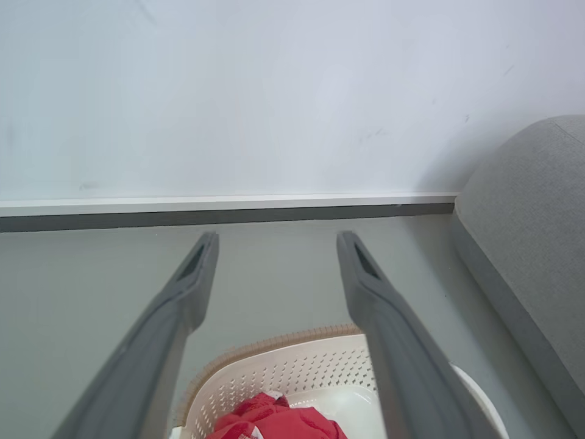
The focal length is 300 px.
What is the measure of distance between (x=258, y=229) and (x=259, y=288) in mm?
135

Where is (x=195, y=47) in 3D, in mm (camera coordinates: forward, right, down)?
(372, -122, -217)

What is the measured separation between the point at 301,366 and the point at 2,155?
0.51 metres

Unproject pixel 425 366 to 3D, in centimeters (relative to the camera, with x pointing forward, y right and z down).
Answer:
(6.4, 2.9, 3.2)

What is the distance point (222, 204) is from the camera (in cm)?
54.4

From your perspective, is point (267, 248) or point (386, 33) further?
point (267, 248)

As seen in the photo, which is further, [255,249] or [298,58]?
[255,249]

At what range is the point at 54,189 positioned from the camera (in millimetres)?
444

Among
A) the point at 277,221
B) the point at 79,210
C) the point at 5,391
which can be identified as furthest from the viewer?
the point at 277,221

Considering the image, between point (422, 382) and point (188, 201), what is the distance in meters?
0.51

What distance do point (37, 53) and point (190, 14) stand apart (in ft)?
0.61

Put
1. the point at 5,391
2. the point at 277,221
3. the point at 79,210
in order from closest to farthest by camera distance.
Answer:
the point at 5,391 < the point at 79,210 < the point at 277,221

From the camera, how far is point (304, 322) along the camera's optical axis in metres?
0.48

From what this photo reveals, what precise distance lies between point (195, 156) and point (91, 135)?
14.8cm

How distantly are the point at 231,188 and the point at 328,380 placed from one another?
350 mm

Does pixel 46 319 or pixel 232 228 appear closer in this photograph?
pixel 46 319

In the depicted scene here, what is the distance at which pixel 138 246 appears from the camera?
512 millimetres

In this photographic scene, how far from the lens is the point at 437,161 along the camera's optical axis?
2.054ft

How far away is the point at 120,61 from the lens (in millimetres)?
358

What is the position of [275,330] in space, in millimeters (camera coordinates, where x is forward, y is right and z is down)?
(463, -27, 178)

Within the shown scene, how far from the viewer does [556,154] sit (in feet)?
1.44

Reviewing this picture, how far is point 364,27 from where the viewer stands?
0.41m

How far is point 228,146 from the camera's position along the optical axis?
480mm
